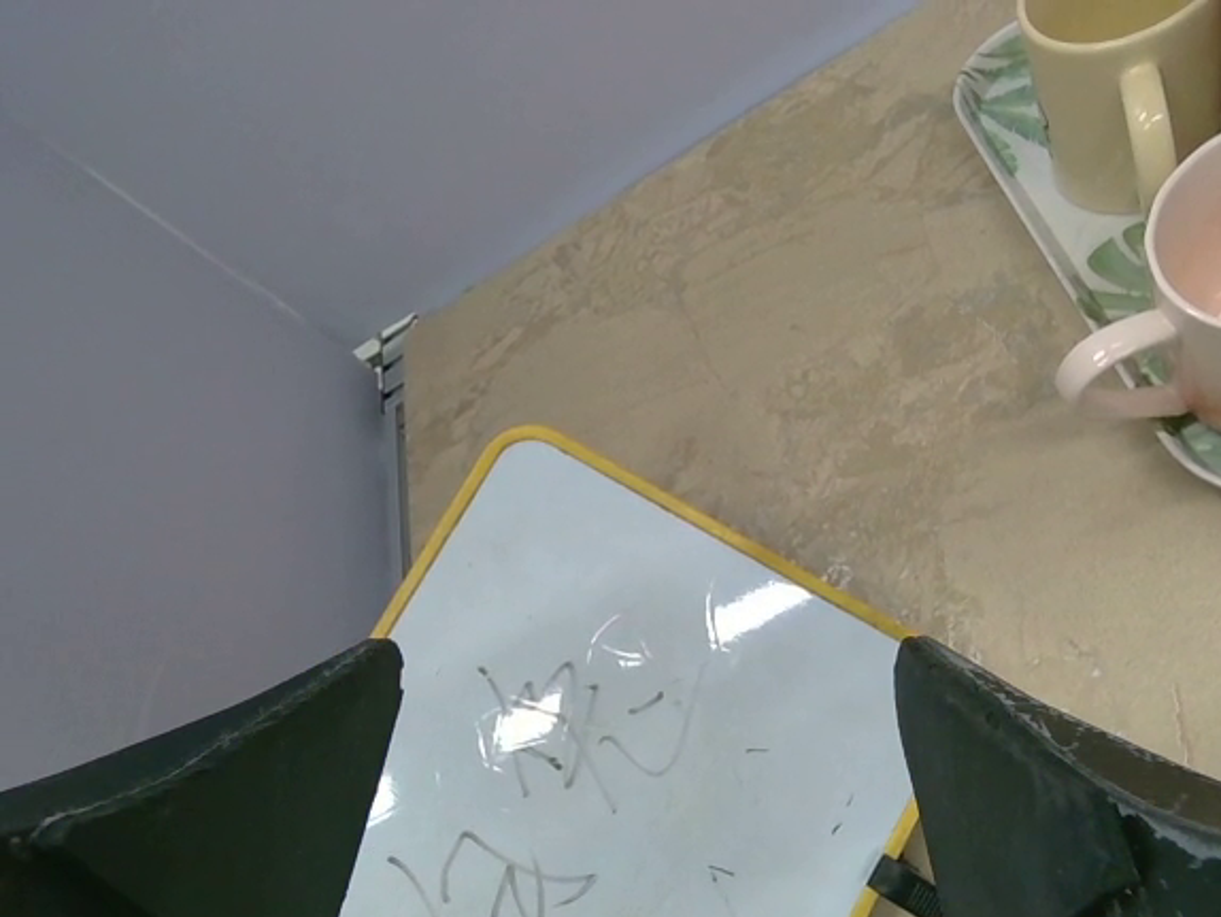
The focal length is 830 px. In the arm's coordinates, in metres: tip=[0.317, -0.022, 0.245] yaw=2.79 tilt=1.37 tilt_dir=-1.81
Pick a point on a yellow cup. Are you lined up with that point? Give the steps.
Yellow cup: pixel (1122, 69)
Spot straight below the gripper: (944, 828)
Error right in the picture ≈ 0.130 m
Error up in the picture ≈ 0.252 m
Picture right, in the arm's axes = (cos(yaw), sin(yaw)) = (cos(2.79), sin(2.79)) = (-0.939, 0.344)
Picture up, in the arm's axes = (-sin(yaw), cos(yaw)) = (-0.344, -0.939)
Move = error right × picture right + error up × picture up = 0.130 × (-0.939, 0.344) + 0.252 × (-0.344, -0.939) = (-0.209, -0.192) m
Target = tip + move = (0.317, -0.022) + (-0.209, -0.192) = (0.108, -0.214) m
Length of the move = √((-0.209)² + (-0.192)²) = 0.284 m
Lined up (within 0.02 m)? 0.284 ≥ 0.02, so no
